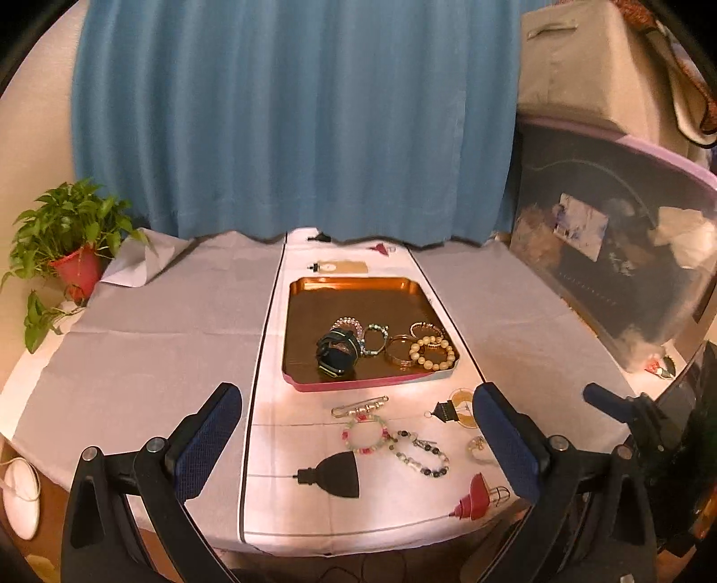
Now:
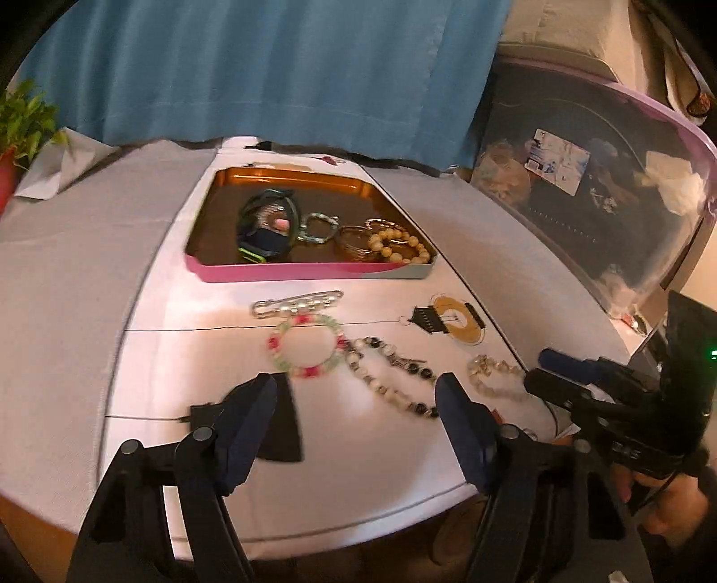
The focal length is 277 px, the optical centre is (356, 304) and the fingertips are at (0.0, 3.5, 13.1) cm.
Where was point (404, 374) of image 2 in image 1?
[421, 451]
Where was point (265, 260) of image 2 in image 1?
[337, 376]
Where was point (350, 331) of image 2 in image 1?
[391, 425]
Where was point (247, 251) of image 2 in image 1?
[325, 369]
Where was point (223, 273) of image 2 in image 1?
[311, 388]
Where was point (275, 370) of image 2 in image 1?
[347, 450]
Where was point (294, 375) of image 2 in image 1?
[356, 452]
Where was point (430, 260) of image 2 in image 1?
[453, 364]
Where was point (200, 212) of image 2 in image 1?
[285, 328]
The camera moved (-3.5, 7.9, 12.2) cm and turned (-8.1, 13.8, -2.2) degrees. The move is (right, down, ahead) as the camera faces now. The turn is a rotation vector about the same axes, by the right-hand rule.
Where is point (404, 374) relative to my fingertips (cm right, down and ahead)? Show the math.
In image 1: (421, 451)
Lens distortion: too large to triangulate
Depth ≈ 18.5 cm
Right of the camera ≈ 3.3 cm
Down from the camera ≈ 4.8 cm
From the fingertips = (right, down, depth) - fingertips = (3.3, 4.8, 18.5) - (0.0, 3.5, 13.1) = (3.3, 1.3, 5.4) cm
Between the fingers? no
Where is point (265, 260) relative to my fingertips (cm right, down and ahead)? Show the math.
In image 1: (337, 376)
Lens distortion: small
Without the rotation = (337, 376) rotated by (8.1, -13.8, 2.2) degrees = (267, 336)
Parallax in y = 336 - 260 = 76 px
Pixels from centre = 336 - 304 = 32 px
Depth = (focal length × move down - pixels from centre × move ahead) / parallax = (277 × 7.9 - 32 × 12.2) / 76 = (2188.3 - 390.4) / 76 = 1797.9 / 76 = 23.7 cm
Right of the camera ≈ -8.2 cm
Down from the camera ≈ -4.0 cm
From the fingertips = (right, down, depth) - fingertips = (-8.2, -4.0, 23.7) - (0.0, 3.5, 13.1) = (-8.2, -7.5, 10.6) cm
Between the fingers? no
